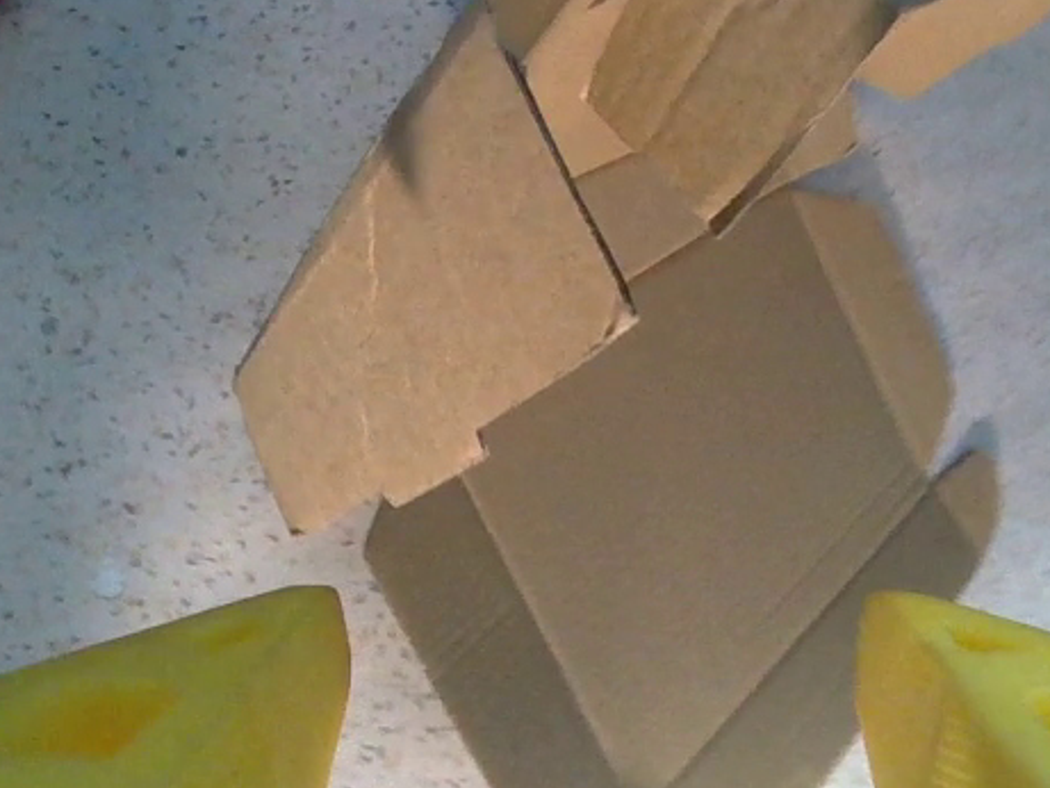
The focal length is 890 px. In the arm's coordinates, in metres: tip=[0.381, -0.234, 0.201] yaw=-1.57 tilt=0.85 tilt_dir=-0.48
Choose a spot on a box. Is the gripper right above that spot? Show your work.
Box: at (629, 372)
Going straight down, the gripper lands at: (297, 577)
Error right in the image ≈ 0.106 m
Error up in the image ≈ 0.070 m
Image right, in the arm's axes = (cos(yaw), sin(yaw)) = (cos(-1.57), sin(-1.57)) = (0.001, -1.000)
Image up, in the arm's axes = (-sin(yaw), cos(yaw)) = (1.000, 0.001)
Move = error right × image right + error up × image up = 0.106 × (0.001, -1.000) + 0.070 × (1.000, 0.001) = (0.070, -0.106) m
New position = tip + move = (0.381, -0.234) + (0.070, -0.106) = (0.451, -0.340) m
Length of the move = √(0.070² + (-0.106)²) = 0.127 m
Lined up (within 0.02 m)? 0.127 ≥ 0.02, so no
